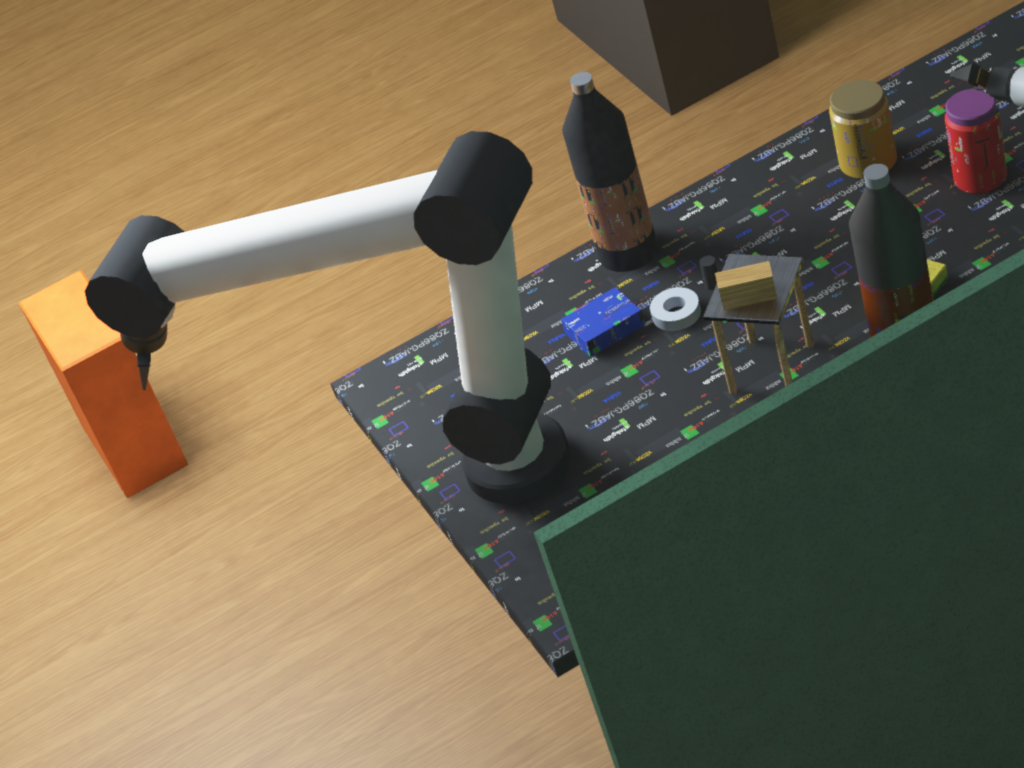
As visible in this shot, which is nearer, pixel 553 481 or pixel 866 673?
pixel 866 673

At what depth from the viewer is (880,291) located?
9.608 feet

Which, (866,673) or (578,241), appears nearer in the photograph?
(866,673)

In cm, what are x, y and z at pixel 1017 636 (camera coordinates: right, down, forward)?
(64.1, 32.0, 295.1)

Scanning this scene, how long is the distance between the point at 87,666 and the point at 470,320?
4.396ft

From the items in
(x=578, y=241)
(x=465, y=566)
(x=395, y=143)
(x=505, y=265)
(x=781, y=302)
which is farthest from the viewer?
(x=395, y=143)

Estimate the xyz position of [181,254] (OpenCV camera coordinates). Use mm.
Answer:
(-415, -162, 2920)

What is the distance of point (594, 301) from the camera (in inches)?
127.49

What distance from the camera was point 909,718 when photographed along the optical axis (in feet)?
9.621

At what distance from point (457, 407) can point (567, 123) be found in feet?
1.555

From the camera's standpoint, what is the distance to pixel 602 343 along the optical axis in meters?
3.197

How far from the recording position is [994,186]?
3238mm

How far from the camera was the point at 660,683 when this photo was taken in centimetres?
266.2

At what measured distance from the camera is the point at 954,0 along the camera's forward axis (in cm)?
462.8

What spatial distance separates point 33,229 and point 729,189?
1943mm

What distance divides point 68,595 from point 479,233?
1.591 meters

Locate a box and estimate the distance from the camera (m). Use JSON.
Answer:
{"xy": [603, 321], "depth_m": 3.203}

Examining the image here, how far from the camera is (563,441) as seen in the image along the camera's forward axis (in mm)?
3043
